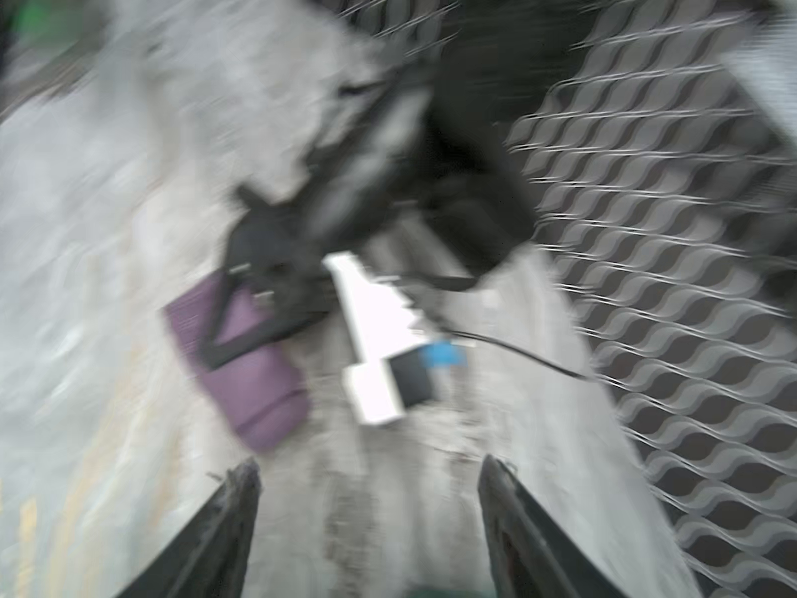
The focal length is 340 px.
the sock near (x=244, y=373) lateral position vs fingertips (inches; count left as positive)	2.8
the sock near (x=244, y=373) forward offset from the fingertips along the gripper's pointing direction (inches)	3.8
